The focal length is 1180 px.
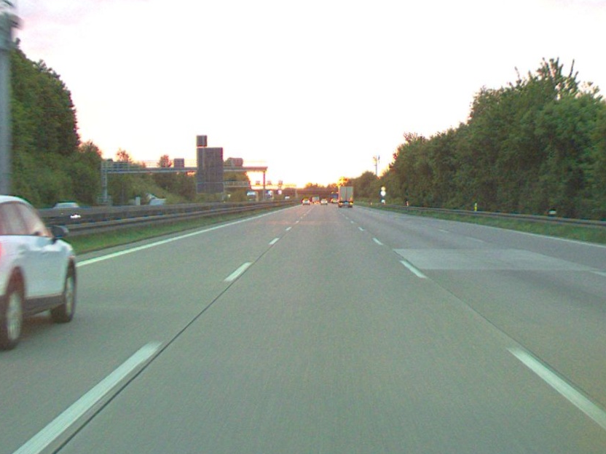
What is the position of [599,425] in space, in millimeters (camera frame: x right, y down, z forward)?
(1978, 1264, 7818)

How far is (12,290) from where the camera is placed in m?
11.7

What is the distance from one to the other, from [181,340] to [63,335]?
4.50 feet

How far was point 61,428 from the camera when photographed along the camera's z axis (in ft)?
25.5

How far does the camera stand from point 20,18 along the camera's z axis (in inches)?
1211

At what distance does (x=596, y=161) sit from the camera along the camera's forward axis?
208ft

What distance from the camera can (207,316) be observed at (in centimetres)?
1484

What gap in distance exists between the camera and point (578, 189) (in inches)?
2634

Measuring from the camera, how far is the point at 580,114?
225 ft

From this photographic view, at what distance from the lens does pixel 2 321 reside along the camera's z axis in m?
11.4

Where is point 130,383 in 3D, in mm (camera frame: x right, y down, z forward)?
(-1381, 1198, 9535)

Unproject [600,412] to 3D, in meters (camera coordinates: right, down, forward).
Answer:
(2.12, 1.26, 8.33)

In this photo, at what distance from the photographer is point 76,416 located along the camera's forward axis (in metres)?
8.24
